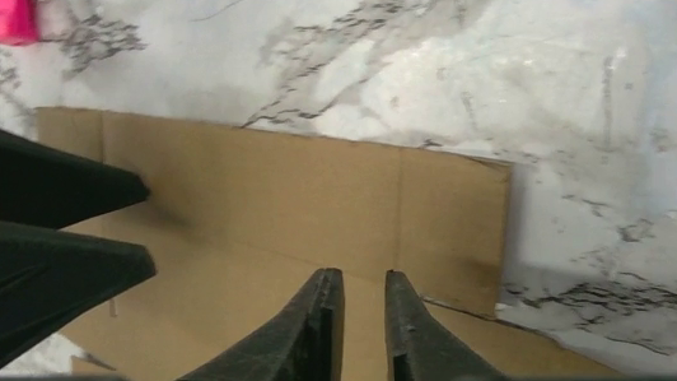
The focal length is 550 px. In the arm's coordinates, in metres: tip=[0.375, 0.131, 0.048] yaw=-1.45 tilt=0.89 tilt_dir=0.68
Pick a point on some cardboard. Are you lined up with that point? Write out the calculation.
Cardboard: pixel (272, 207)
Going straight down, the gripper lands at: (426, 256)
Error right in the image ≈ -0.066 m
Error up in the image ≈ 0.011 m
Image right, in the arm's axes = (cos(yaw), sin(yaw)) = (cos(-1.45), sin(-1.45)) = (0.121, -0.993)
Image up, in the arm's axes = (-sin(yaw), cos(yaw)) = (0.993, 0.121)
Move = error right × image right + error up × image up = -0.066 × (0.121, -0.993) + 0.011 × (0.993, 0.121) = (0.003, 0.067) m
Target = tip + move = (0.375, 0.131) + (0.003, 0.067) = (0.378, 0.198) m
Distance to move = √(0.003² + 0.067²) = 0.067 m
Lined up (within 0.02 m)? 0.067 ≥ 0.02, so no
